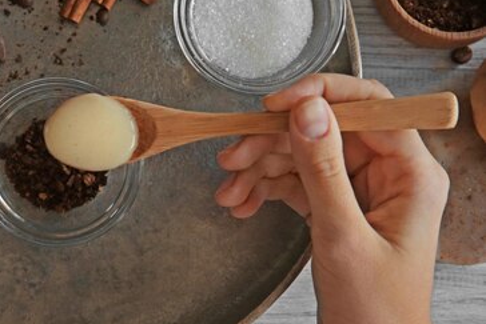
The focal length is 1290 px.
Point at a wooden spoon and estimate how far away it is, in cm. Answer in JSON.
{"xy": [239, 124], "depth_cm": 57.8}
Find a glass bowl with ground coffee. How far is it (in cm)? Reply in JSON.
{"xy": [42, 176], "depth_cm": 62.3}
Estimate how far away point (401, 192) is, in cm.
56.9
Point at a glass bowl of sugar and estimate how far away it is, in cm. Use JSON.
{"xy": [259, 10], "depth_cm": 62.8}
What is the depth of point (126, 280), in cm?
62.7
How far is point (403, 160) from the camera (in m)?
0.573
